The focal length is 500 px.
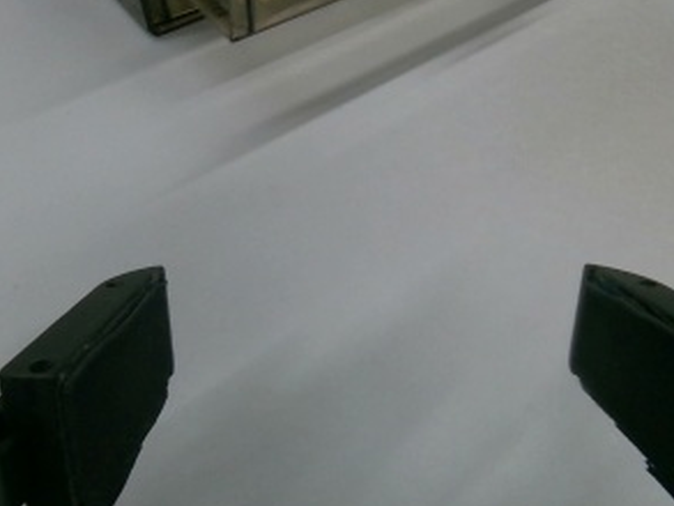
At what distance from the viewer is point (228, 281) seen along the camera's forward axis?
147mm

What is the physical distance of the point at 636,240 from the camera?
164 mm

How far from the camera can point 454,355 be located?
0.138m

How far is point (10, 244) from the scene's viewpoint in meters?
0.149

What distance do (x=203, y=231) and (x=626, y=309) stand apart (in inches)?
4.60

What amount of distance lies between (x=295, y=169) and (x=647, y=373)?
4.82 inches

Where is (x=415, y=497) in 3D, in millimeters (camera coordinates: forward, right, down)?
(118, 18, 58)

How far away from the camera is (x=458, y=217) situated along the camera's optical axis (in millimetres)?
165

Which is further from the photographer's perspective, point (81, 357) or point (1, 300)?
point (1, 300)

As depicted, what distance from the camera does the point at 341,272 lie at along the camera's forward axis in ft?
0.494

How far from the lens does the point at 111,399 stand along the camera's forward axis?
0.071 metres

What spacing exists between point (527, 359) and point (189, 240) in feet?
0.344

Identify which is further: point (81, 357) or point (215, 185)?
point (215, 185)

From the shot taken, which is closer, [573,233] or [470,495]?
[470,495]

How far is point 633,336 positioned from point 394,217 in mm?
91

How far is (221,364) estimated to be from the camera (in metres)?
0.133

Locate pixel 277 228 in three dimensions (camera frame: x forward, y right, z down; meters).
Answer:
(0.158, -0.019, -0.008)

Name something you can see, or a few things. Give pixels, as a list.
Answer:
- smoky drawer box (233,5)
